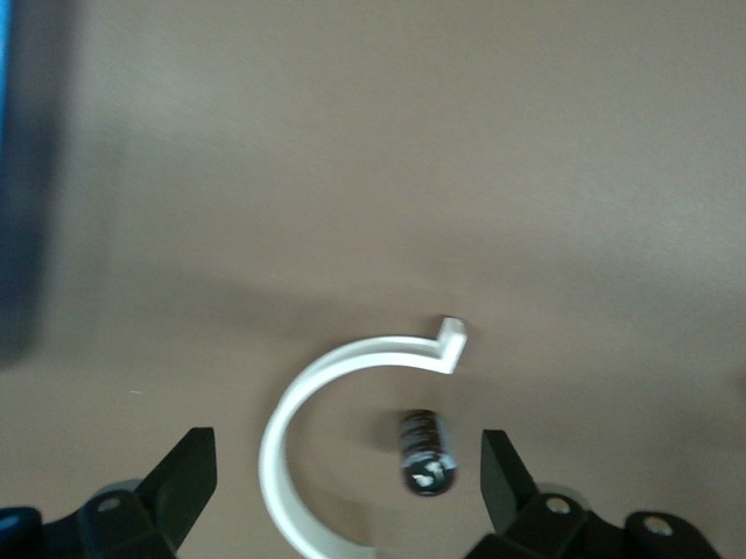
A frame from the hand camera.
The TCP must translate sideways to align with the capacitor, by 38 mm right.
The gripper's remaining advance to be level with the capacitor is 72 mm.
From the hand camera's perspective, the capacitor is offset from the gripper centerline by 40 mm down.
